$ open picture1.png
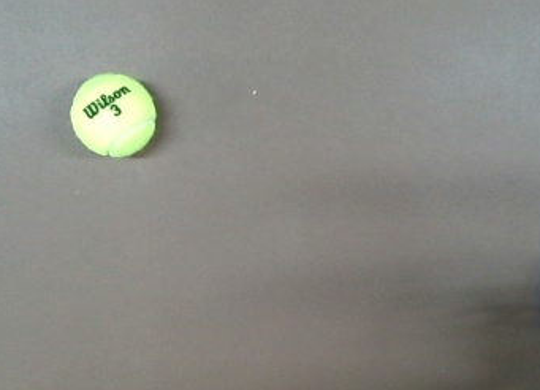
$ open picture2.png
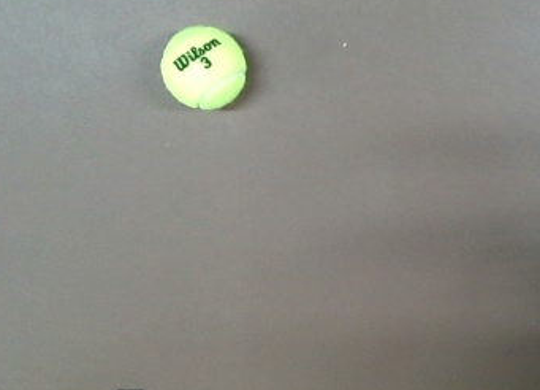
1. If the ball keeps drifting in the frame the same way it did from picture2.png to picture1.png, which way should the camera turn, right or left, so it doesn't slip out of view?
left
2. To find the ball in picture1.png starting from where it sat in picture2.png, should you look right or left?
left
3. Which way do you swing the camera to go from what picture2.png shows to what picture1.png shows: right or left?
right
